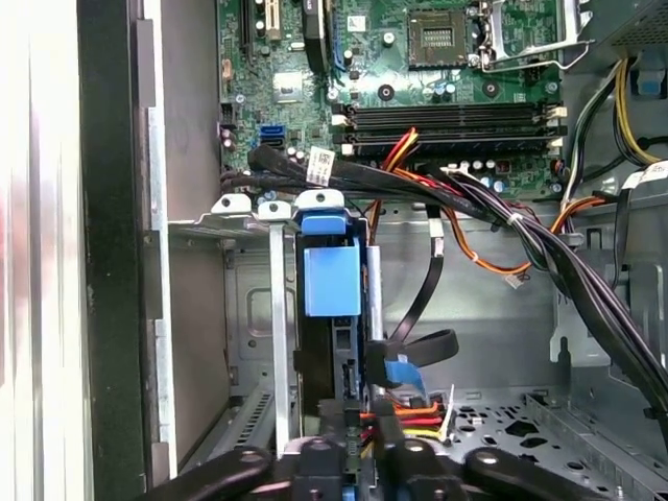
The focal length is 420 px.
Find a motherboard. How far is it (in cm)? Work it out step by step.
Location: (335, 75)
Edges: (220, 100), (559, 100)
Size in the image = 559 - 220 = 339 px
Physical size: about 24.2 cm
Distance = focal length * physical size / size in the image = 420 * 24.2 / 339 = 30.0 cm
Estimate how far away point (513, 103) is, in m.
0.29
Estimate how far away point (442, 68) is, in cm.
29.5
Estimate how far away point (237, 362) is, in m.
0.31
